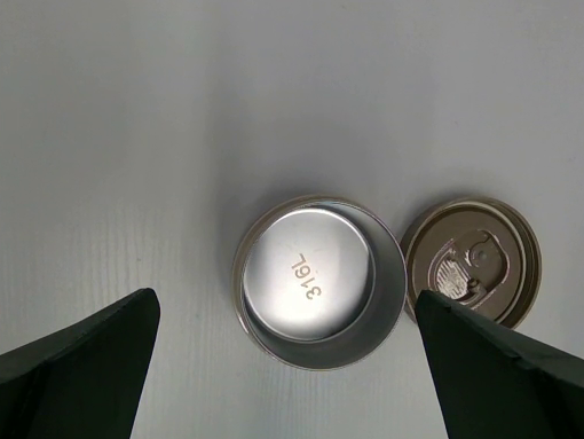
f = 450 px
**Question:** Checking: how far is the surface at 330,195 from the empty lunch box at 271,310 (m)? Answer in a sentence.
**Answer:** The distance of the surface at 330,195 from the empty lunch box at 271,310 is about 0.094 m.

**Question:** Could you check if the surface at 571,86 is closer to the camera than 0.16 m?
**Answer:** No.

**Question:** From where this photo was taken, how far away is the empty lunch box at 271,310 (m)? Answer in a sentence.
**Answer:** Along the camera's viewing axis, the empty lunch box at 271,310 is 0.321 m out.

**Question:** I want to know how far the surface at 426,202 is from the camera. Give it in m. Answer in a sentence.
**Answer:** The surface at 426,202 appears at a camera distance of 0.346 m.

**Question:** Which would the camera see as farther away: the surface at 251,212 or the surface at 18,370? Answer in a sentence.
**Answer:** Comparing how far the surface at 251,212 and the surface at 18,370 are from the camera, the farther is the surface at 251,212.

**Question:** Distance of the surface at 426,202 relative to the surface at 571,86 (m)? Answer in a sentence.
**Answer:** The Euclidean distance from the surface at 571,86 to the surface at 426,202 measures 0.158 m.

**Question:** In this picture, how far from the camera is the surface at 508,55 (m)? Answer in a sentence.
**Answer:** The surface at 508,55 has a depth from the camera of 0.355 m.

